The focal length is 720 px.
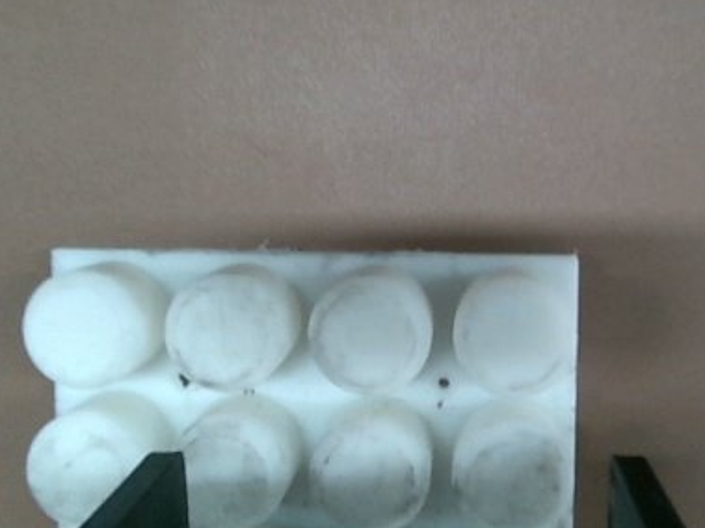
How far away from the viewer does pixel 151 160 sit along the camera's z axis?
18.4 centimetres

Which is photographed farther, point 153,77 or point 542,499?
point 153,77

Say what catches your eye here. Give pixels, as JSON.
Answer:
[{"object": "stud grid", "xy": [320, 376]}]

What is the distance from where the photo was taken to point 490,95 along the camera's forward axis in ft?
0.551

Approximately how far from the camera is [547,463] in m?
0.157

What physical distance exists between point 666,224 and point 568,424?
5.4 cm

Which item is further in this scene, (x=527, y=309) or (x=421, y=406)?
(x=421, y=406)

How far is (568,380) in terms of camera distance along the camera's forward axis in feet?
0.558

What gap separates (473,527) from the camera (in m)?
0.180

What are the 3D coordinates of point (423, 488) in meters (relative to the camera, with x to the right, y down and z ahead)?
(0.016, 0.050, 0.165)

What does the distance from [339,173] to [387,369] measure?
0.163ft

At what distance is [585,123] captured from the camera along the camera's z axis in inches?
6.50

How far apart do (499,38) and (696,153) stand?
0.055 metres

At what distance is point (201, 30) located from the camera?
0.582 feet

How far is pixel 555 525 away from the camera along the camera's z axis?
0.177 m

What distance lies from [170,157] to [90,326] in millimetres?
45

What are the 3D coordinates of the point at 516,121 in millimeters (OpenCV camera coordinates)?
(39, -34, 168)
